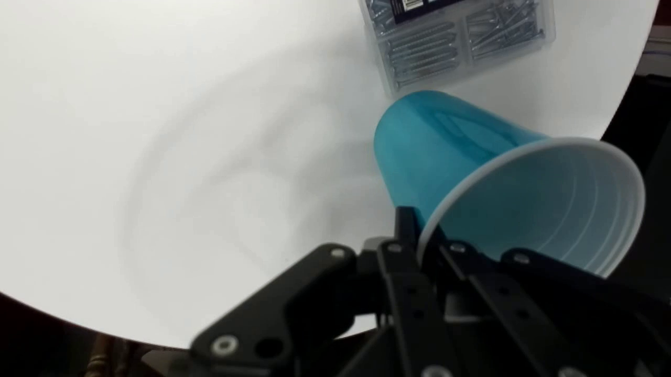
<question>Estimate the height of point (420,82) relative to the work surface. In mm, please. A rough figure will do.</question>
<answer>0 mm</answer>
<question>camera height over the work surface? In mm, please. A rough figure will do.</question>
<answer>281 mm</answer>
